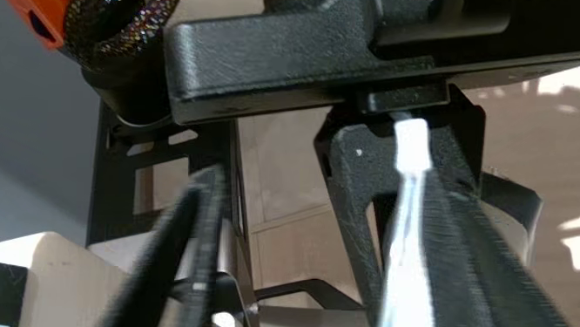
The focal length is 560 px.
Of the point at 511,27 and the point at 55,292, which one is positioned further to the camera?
the point at 55,292

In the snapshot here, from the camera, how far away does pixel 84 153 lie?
109.7 cm

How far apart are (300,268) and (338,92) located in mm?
1071

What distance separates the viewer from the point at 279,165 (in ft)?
4.417

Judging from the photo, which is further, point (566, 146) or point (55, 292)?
point (566, 146)

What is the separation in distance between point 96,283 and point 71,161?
860mm

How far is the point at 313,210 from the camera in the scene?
48.57 inches

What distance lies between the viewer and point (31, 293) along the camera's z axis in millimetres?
224

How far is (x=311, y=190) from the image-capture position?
49.78 inches

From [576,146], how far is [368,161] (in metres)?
0.225

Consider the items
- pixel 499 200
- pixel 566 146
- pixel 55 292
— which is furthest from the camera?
pixel 566 146

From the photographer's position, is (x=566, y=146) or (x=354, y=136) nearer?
(x=354, y=136)

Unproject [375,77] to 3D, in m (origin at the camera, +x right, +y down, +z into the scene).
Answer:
(0.018, -0.018, 0.122)

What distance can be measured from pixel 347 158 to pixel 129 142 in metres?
0.484

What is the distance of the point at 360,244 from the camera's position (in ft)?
0.446

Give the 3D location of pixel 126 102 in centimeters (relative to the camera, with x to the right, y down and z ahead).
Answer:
(-15.6, -5.7, 53.3)

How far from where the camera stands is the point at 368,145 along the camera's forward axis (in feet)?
0.433

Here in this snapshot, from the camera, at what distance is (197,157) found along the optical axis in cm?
53.5

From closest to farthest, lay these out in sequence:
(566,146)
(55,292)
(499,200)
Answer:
1. (499,200)
2. (55,292)
3. (566,146)

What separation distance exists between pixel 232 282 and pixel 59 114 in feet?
2.410

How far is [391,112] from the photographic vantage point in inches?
5.16

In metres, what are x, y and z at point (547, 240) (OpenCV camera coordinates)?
(0.132, 0.040, 0.291)
